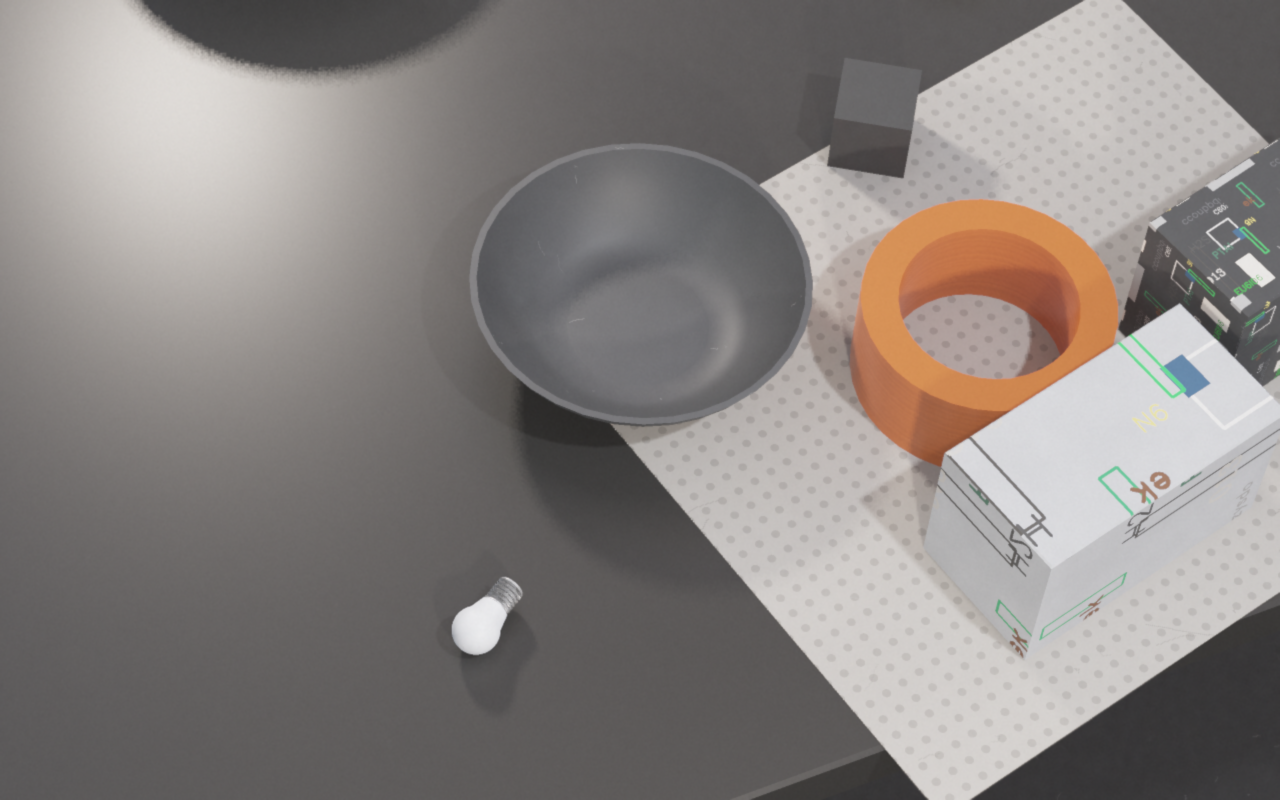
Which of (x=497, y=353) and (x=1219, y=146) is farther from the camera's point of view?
(x=1219, y=146)

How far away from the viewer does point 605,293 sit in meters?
1.394

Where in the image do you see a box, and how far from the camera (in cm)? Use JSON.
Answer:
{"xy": [1101, 479], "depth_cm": 126.9}

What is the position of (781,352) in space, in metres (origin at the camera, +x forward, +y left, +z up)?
(1.346, -0.059, 0.020)

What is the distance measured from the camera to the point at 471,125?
1.447 m

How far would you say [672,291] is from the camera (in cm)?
139.6

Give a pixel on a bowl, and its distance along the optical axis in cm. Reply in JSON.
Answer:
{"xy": [641, 284], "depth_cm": 139.7}

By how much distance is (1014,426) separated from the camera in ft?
4.203

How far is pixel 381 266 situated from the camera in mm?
1402

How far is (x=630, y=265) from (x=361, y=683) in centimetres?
23.1

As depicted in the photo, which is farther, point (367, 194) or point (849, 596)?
point (367, 194)

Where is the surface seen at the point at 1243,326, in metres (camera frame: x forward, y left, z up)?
(1.316, -0.245, 0.030)

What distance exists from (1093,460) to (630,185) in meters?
0.251

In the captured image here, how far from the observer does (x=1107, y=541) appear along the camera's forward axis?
1265 millimetres

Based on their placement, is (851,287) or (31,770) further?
(851,287)

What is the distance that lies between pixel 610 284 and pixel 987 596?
8.63 inches

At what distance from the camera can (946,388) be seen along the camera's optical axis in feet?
4.335

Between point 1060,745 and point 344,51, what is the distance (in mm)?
876

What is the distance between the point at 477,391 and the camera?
4.492 feet
